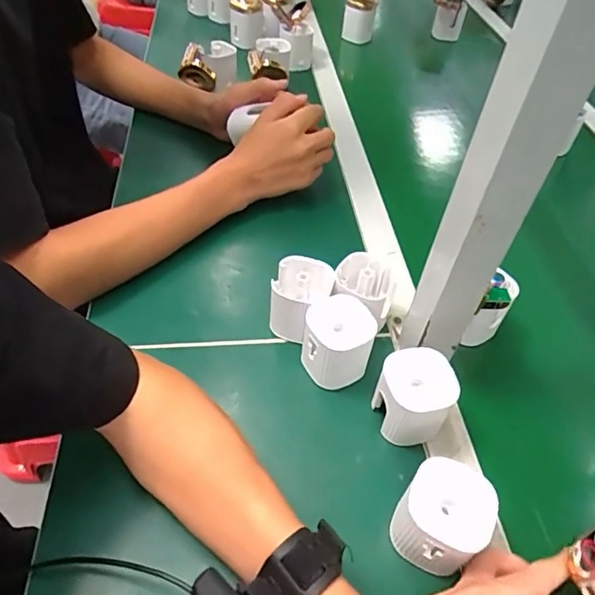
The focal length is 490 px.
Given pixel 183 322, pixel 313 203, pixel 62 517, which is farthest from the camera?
pixel 313 203

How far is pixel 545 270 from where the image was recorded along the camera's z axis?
0.598 metres

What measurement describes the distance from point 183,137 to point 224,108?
4.52 inches

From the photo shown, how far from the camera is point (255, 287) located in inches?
23.57

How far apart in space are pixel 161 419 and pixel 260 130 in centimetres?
38.3

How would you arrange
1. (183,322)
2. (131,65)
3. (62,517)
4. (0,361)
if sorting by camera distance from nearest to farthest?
(0,361)
(62,517)
(183,322)
(131,65)

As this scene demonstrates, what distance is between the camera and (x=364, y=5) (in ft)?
3.305

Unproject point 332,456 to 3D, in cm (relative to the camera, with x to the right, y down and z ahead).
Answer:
(2.8, 13.1, 40.5)

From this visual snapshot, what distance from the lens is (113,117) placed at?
1.213 meters

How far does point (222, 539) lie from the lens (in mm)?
314

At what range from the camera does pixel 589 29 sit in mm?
376

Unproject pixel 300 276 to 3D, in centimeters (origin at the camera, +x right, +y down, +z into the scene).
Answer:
(0.3, -1.9, 44.5)

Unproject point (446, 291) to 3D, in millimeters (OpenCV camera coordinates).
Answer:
(116, -4, 383)

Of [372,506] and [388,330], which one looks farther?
[388,330]

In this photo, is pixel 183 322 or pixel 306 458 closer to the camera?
pixel 306 458

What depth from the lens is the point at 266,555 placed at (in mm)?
297

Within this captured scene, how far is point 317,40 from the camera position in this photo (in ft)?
3.292

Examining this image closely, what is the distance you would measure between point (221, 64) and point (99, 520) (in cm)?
68.5

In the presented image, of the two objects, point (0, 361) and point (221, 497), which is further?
point (221, 497)

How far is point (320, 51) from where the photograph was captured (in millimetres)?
972

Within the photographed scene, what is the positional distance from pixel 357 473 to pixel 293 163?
350mm

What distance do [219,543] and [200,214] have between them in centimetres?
38.2

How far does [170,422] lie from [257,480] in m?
0.071
